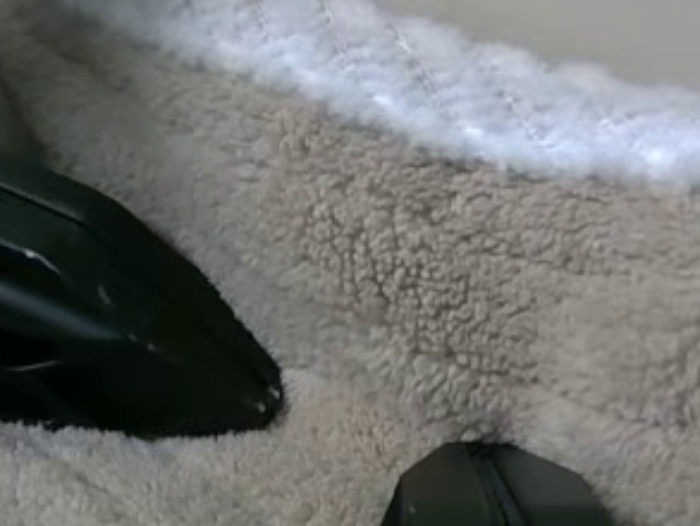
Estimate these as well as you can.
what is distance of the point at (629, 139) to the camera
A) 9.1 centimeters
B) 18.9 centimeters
A) 9.1 centimeters
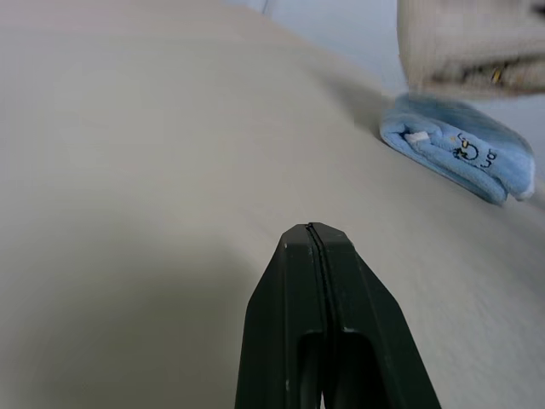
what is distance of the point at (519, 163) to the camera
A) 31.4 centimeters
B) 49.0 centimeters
A) 31.4 centimeters
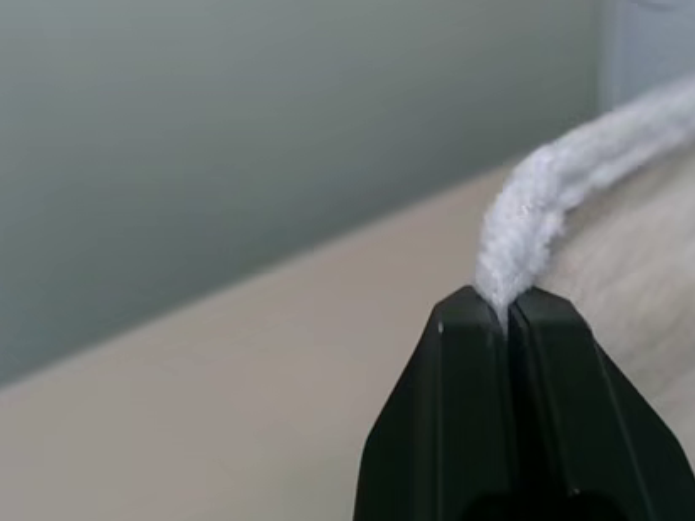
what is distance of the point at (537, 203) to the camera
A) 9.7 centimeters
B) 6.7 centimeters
A) 9.7 centimeters
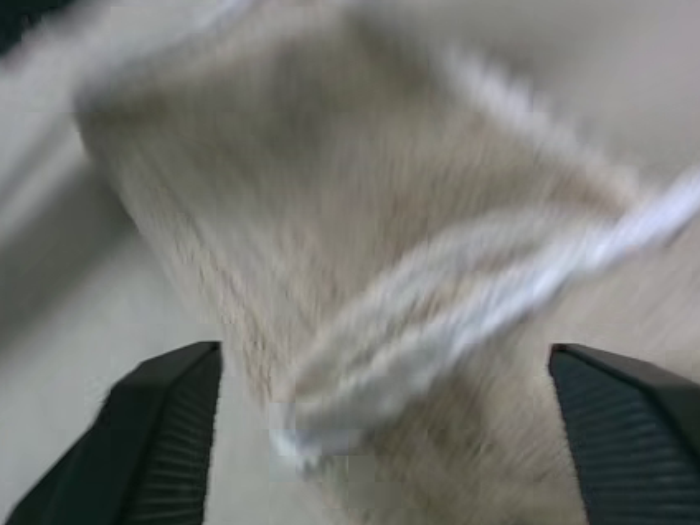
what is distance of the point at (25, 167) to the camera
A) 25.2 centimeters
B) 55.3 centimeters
A) 25.2 centimeters
